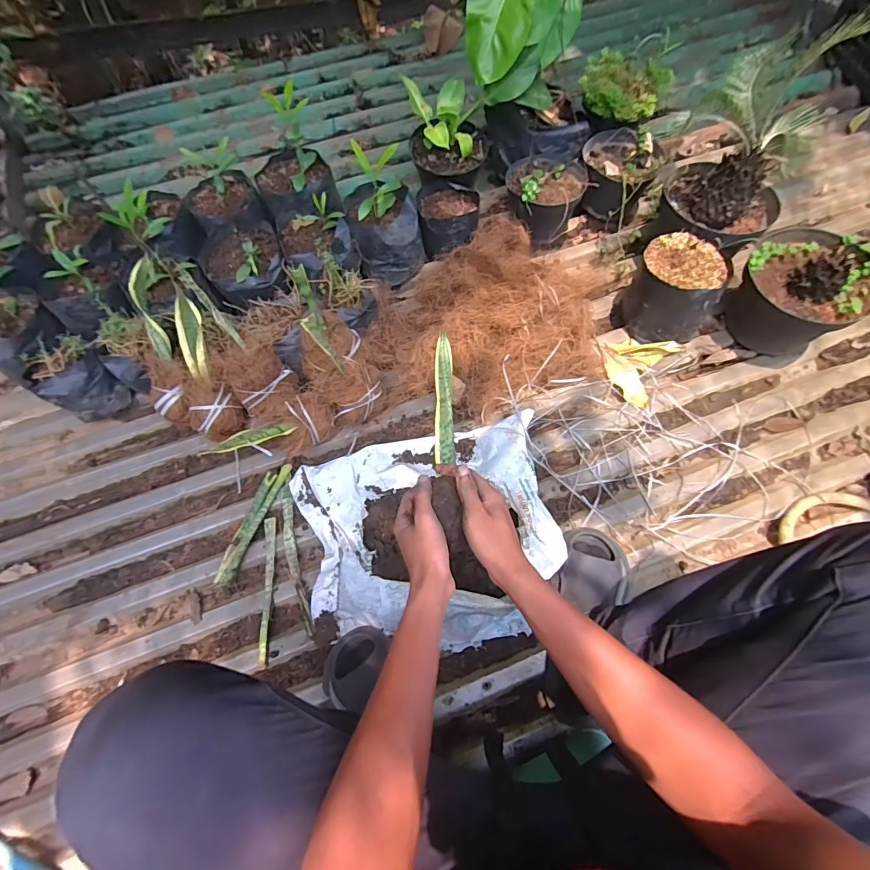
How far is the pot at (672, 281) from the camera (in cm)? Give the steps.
Edge pixels: (703, 238), (642, 343)
Physical size ≈ 23.9 cm
Apparent size = √((703 − 642)² + (343 − 238)²) = 121 px
Focal length ≈ 430 px
Distance from the camera = focal length × physical size / apparent size = 430 × 23.9 / 121 = 84.9 cm
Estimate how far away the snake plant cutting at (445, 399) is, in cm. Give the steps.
Edge pixels: (444, 334), (444, 465)
Physical size ≈ 16.4 cm
Apparent size = 465 − 334 = 131 px
Distance from the camera = focal length × physical size / apparent size = 430 × 16.4 / 131 = 53.8 cm
